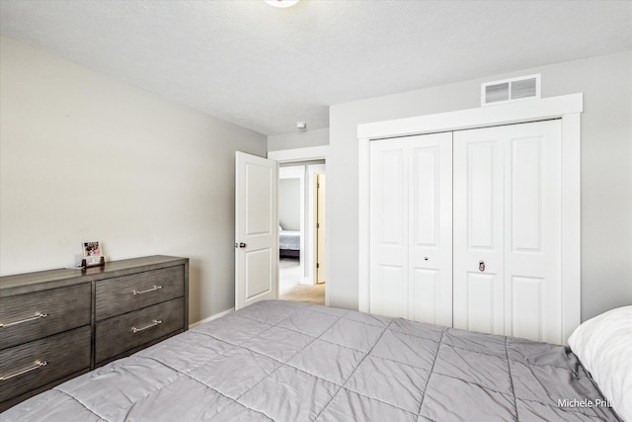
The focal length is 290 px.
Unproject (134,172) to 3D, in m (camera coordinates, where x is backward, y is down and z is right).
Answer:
(-2.54, -0.34, -1.60)

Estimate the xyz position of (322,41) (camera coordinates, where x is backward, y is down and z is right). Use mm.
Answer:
(-1836, -1086, 41)

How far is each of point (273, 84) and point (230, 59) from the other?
18.7 inches

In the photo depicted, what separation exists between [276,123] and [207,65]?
140 cm

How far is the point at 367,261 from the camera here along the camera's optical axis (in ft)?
9.12

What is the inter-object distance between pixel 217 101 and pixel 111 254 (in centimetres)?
168

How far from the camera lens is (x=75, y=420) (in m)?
0.83

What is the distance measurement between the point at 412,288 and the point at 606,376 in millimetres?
1728

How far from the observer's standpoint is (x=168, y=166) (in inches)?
111

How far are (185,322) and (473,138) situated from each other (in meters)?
2.93

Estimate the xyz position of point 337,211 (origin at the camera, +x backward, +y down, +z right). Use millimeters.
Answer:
(-2922, 0, 216)

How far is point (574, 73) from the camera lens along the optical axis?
2.09 metres

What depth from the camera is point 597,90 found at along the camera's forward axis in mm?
2035

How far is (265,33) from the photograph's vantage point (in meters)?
1.75

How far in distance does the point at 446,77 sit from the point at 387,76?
483mm

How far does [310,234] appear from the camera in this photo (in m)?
5.28

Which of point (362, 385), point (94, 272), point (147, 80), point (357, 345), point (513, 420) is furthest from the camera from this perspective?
point (147, 80)

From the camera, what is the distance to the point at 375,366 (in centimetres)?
117

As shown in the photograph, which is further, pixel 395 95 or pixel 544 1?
pixel 395 95

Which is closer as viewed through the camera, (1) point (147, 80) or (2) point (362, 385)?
(2) point (362, 385)

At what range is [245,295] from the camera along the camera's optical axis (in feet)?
11.2

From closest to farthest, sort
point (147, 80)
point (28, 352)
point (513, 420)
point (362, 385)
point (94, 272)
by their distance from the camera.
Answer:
1. point (513, 420)
2. point (362, 385)
3. point (28, 352)
4. point (94, 272)
5. point (147, 80)

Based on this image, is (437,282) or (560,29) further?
(437,282)
